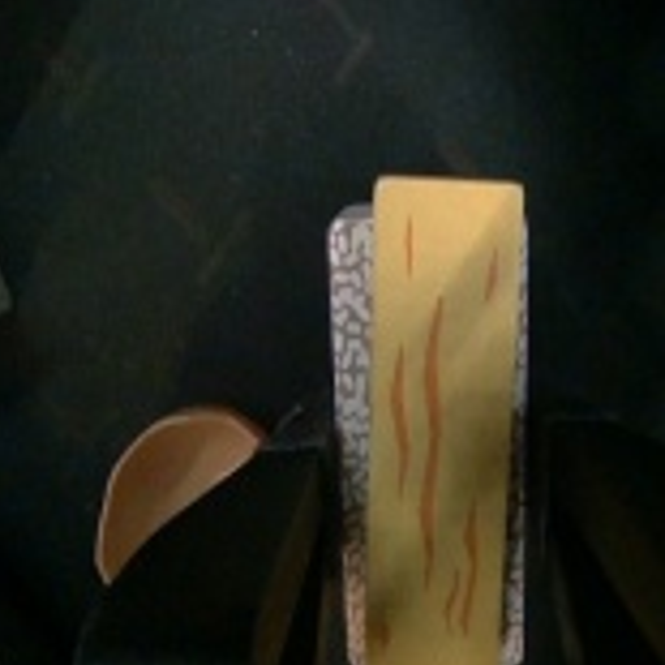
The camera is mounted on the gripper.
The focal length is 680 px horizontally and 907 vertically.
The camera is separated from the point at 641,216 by 16 cm.
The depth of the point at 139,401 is 17 cm.
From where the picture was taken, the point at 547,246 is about 16 cm away.
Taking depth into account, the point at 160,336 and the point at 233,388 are 2 cm apart.
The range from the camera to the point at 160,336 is 16 cm.
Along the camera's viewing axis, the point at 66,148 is 16 cm out.
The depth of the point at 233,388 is 17 cm.
